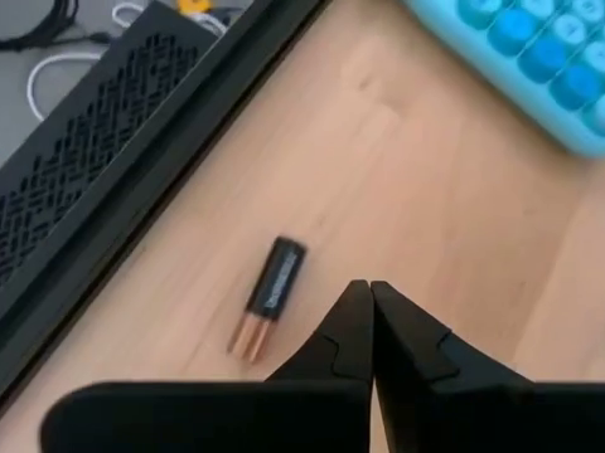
Range to the blue calculator at 574,57?
=> Along the camera's viewing axis, the blue calculator at 574,57 is 170 mm out.
How far is the blue calculator at 574,57 away from pixel 66,360?
=> From the blue calculator at 574,57 to pixel 66,360 it is 238 mm.
From where this photo was taken, how far away is pixel 64,264?
=> Pixel 64,264 has a depth from the camera of 143 mm.
Under 230 mm from the camera, pixel 66,360? (Y/N)
=> Y
Need depth of pixel 322,120 from the camera.
=> From the viewpoint of this photo, pixel 322,120 is 179 mm away.
